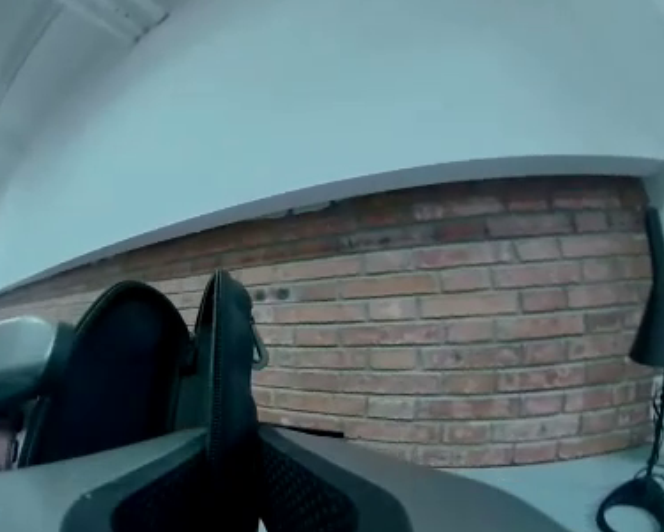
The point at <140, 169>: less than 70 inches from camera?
yes

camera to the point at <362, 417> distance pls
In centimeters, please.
62.8 centimeters

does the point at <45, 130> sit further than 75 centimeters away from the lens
yes

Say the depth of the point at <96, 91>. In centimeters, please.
116.0 centimeters

